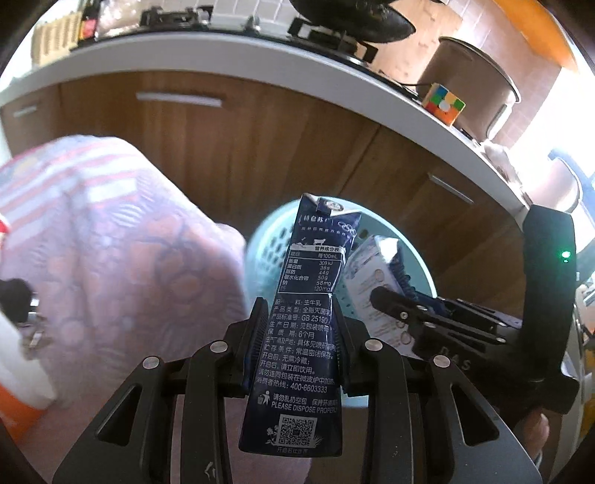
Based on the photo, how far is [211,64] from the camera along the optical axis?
0.205 meters

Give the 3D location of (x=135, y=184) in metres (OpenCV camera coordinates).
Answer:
(-0.147, -0.056, 0.163)

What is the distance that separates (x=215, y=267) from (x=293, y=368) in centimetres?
10.9

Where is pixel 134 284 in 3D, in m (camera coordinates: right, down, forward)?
(-0.110, 0.025, 0.124)

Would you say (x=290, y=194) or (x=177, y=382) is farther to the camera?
(x=290, y=194)

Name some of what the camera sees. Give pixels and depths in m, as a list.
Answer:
- cloth-covered counter (111, 238): 0.130 m
- dark blue milk carton (302, 328): 0.083 m
- coloured puzzle cube (444, 102): 0.258 m

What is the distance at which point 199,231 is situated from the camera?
17.2 cm

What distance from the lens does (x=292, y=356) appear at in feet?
0.252

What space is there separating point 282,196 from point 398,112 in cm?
24.7

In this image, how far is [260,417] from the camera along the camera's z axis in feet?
0.203

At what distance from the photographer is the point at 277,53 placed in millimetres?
200

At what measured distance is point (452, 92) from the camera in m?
0.369

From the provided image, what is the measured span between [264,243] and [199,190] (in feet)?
0.774

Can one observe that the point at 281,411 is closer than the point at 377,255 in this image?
Yes

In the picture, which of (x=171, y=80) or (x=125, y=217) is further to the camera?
(x=171, y=80)

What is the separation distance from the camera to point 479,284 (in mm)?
514

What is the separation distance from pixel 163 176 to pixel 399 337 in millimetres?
251

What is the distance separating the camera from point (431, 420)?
4.6 centimetres
